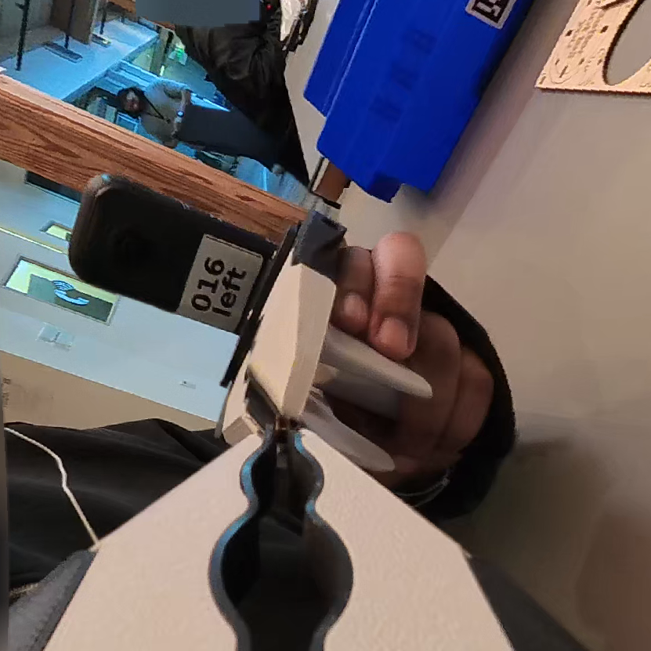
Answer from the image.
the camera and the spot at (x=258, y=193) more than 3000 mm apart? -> Nope.
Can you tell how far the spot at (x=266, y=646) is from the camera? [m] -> Looks like 0.272 m.
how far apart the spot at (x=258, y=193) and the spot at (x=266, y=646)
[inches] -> Around 75.6 in, point to point.
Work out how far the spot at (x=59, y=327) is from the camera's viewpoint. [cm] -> Looks like 447.5 cm.
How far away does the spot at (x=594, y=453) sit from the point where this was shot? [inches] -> Roughly 10.3 in.
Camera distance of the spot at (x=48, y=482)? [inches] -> Somewhere near 12.7 in.
